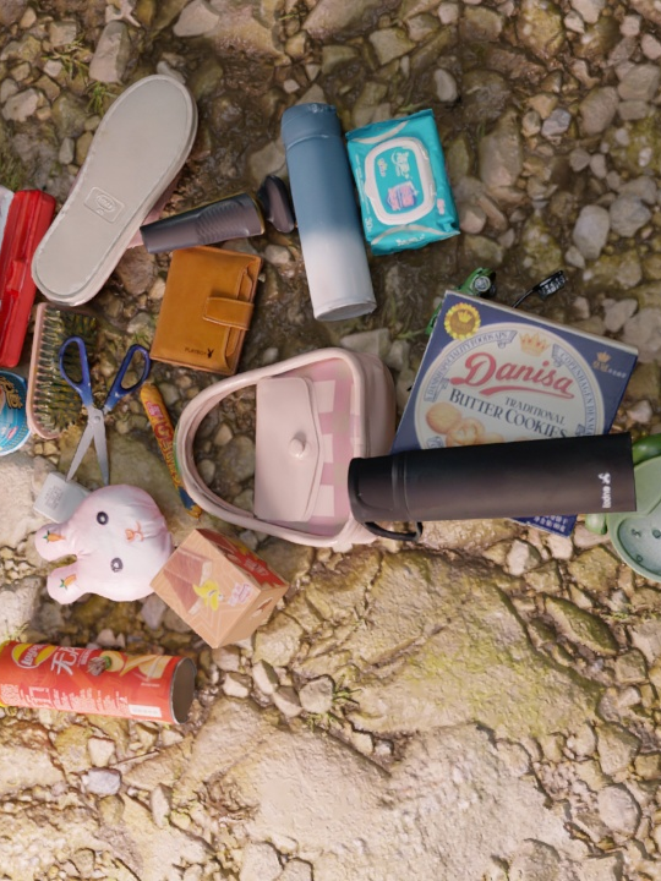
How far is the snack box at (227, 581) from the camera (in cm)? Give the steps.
Opposite edges: (180, 544), (265, 623)
Actual size across the view ≈ 11.7 cm
Apparent size = √((265 − 180)² + (623 − 544)²) = 116 px
Focal length ≈ 1120 px
Distance = focal length × actual size ÷ apparent size = 1120 × 11.7 ÷ 116 = 113.0 cm
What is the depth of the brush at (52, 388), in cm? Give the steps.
Opposite edges: (67, 307), (52, 438)
Actual size across the view ≈ 14.5 cm
Apparent size = √((67 − 52)² + (438 − 307)²) = 132 px
Distance = focal length × actual size ÷ apparent size = 1120 × 14.5 ÷ 132 = 123.0 cm
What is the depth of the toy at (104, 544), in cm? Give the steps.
Opposite edges: (34, 544), (172, 544)
Actual size across the view ≈ 14.4 cm
Apparent size = 172 − 34 = 138 px
Distance = focal length × actual size ÷ apparent size = 1120 × 14.4 ÷ 138 = 116.9 cm
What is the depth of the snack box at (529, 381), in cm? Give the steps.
Opposite edges: (417, 370), (633, 370)
Actual size across the view ≈ 19.7 cm
Apparent size = 633 − 417 = 216 px
Distance = focal length × actual size ÷ apparent size = 1120 × 19.7 ÷ 216 = 102.1 cm
